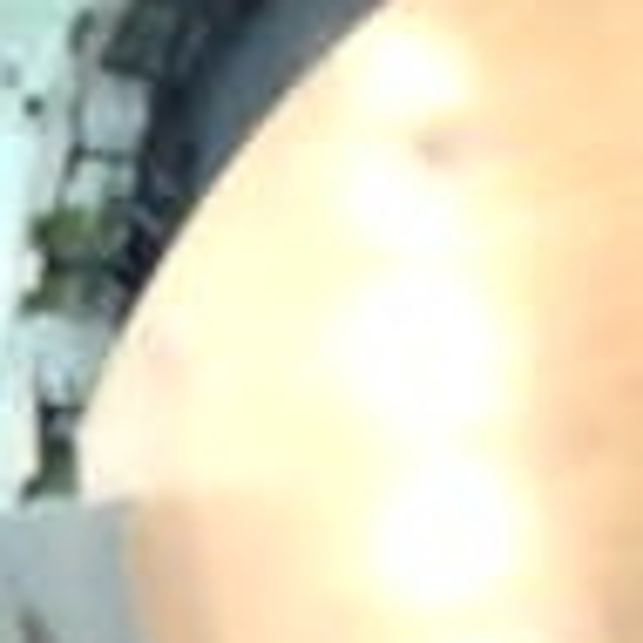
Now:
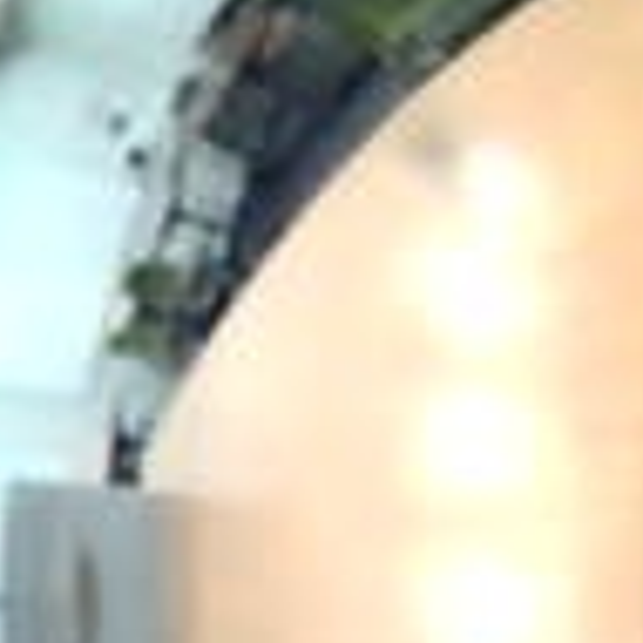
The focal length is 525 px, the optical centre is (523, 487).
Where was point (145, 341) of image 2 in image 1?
[57, 296]
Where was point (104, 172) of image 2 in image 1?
[1, 130]
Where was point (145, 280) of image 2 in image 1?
[51, 231]
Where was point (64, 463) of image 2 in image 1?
out of view
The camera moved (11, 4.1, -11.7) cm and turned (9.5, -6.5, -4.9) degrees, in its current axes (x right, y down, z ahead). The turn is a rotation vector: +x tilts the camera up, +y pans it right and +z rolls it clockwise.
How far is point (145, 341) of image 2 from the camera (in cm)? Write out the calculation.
Same point in image 1: (57, 296)
Lens distortion: too large to triangulate
Estimated depth: about 263.0 cm
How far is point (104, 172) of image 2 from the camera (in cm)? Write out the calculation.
Same point in image 1: (1, 130)
Lens distortion: too large to triangulate
Estimated depth: about 270.2 cm
